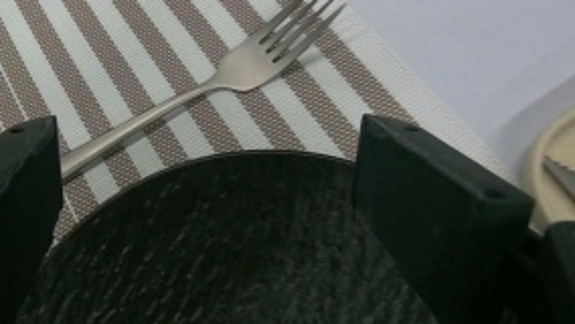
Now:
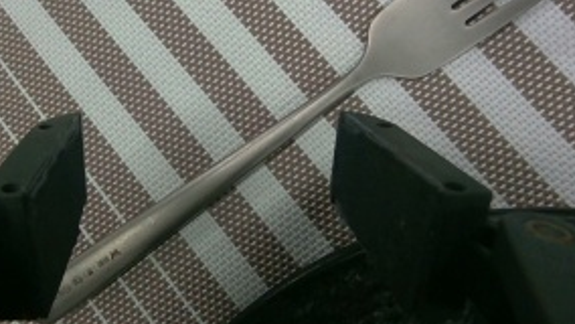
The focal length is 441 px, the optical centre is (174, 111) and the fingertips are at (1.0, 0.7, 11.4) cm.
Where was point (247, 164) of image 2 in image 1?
[133, 132]
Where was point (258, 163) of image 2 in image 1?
[139, 132]
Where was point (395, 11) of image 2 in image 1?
[236, 52]
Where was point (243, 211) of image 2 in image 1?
[127, 164]
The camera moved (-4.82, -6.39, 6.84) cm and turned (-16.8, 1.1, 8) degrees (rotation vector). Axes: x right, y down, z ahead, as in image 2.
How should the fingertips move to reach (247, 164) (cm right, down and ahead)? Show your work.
In image 1: (133, 132)
Lens distortion: small
Without the rotation = (133, 132) rotated by (16.8, -1.1, -8) degrees = (117, 7)
Parallax in y = 7 − 164 = -157 px
Pixels from centre = 7 − 111 = -104 px
Depth = (focal length × move down − pixels from centre × move ahead) / parallax = (441 × (-6.39) − (-104) × 6.84) / (-157) = (-2817.99 − (-711.36)) / (-157) = -2106.63 / (-157) = 13.4 cm
Right of the camera = (x − centre x) × depth / focal length = (247 − 174) × 13.4 / 441 = 2.2 cm
Down from the camera = (y − centre y) × depth / focal length = (164 − 111) × 13.4 / 441 = 1.6 cm
From the fingertips = (right, down, depth) − fingertips = (2.2, 1.6, 13.4) − (1.0, 0.7, 11.4) = (1.2, 0.9, 2.0) cm
Between the fingers? no
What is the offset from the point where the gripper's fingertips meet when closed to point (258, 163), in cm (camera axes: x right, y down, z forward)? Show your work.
In image 1: (139, 132)
Lens distortion: small
Without the rotation = (139, 132) rotated by (16.8, -1.1, -8) degrees = (123, 6)
Parallax in y = 6 − 163 = -157 px
Pixels from centre = 6 − 111 = -105 px
Depth = (focal length × move down − pixels from centre × move ahead) / parallax = (441 × (-6.39) − (-105) × 6.84) / (-157) = (-2817.99 − (-718.2)) / (-157) = -2099.79 / (-157) = 13.4 cm
Right of the camera = (x − centre x) × depth / focal length = (258 − 174) × 13.4 / 441 = 2.6 cm
Down from the camera = (y − centre y) × depth / focal length = (163 − 111) × 13.4 / 441 = 1.6 cm
From the fingertips = (right, down, depth) − fingertips = (2.6, 1.6, 13.4) − (1.0, 0.7, 11.4) = (1.6, 0.9, 2.0) cm
Between the fingers? no
